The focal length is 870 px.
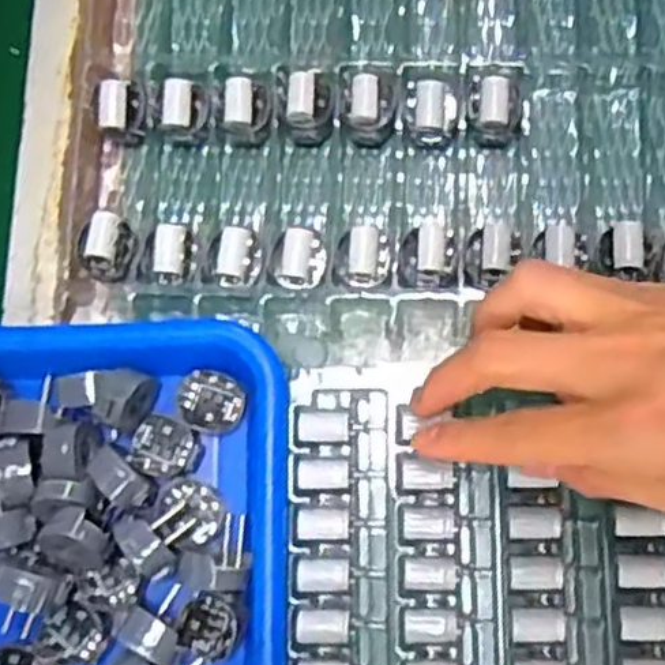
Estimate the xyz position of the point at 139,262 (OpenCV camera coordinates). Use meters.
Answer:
(-0.084, -0.031, 0.390)

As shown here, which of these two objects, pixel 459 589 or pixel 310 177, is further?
pixel 310 177

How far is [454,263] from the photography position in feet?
1.237

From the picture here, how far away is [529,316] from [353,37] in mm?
180

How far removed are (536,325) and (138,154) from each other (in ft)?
0.694

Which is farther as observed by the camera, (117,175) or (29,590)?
(117,175)

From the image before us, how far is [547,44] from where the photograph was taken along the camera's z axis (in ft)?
1.304

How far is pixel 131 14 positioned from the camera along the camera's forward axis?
426 millimetres

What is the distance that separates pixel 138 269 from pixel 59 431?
7.6cm

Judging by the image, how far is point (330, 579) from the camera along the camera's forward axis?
35.6 centimetres

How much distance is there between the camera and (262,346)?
1.184 ft

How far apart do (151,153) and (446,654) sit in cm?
25.6

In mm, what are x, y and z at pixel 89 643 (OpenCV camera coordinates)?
(-96, 124, 362)

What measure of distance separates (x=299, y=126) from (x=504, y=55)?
10.2cm

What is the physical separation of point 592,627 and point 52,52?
355 mm

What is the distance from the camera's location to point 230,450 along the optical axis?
0.376m

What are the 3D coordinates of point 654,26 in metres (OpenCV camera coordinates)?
(0.151, -0.143, 0.394)

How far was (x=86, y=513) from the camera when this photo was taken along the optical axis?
0.352 metres

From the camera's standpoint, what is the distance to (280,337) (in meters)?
0.389

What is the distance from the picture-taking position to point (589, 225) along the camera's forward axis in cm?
37.8
